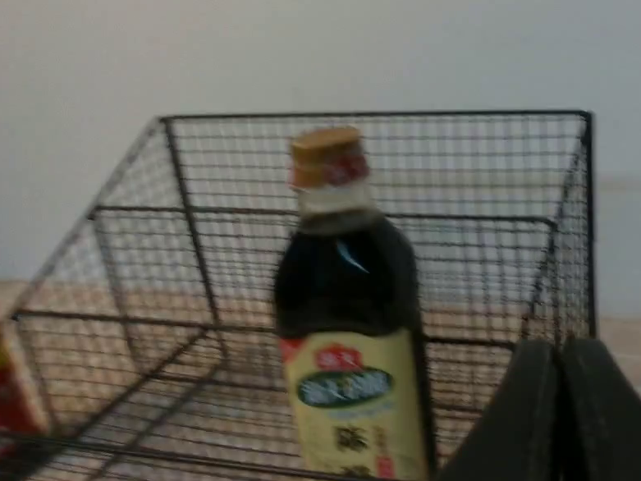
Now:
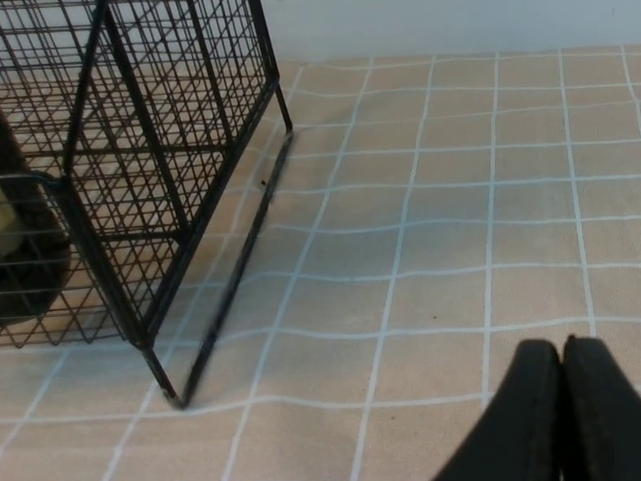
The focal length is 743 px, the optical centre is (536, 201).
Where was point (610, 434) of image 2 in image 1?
on the gripper
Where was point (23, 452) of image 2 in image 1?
out of view
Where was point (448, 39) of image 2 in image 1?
out of view
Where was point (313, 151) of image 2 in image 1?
hidden
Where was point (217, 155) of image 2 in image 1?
hidden
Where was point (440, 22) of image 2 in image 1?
out of view
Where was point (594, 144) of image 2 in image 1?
out of view
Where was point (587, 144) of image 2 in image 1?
out of view
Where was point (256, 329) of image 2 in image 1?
out of view
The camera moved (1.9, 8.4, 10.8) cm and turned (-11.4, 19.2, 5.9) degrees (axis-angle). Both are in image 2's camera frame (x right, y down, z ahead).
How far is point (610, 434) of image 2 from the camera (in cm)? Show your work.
In image 1: it moves with the camera, so can't triangulate
Estimated depth ~ 8.5 cm
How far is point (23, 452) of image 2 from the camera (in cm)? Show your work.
In image 1: out of view, so can't triangulate
Estimated depth ~ 29.6 cm
